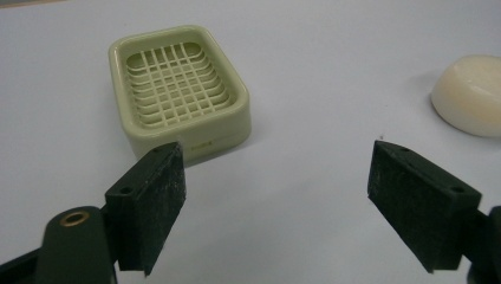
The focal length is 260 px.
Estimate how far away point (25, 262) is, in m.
0.06
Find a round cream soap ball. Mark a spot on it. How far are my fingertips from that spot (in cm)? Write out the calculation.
Where the fingertips would meet: pixel (272, 159), depth ≈ 11.4 cm
Round cream soap ball: pixel (467, 90), depth ≈ 18.3 cm
Ahead = object depth − fingertip depth = 18.3 − 11.4 = 6.9 cm
Right of the fingertips ≈ 14.7 cm
Down from the fingertips ≈ -4.5 cm
Distance = √(ahead² + right² + down²) = √(6.9² + 14.7² + (-4.5)²) = 16.9 cm
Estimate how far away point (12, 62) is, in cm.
24.5
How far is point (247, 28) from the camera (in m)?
0.29
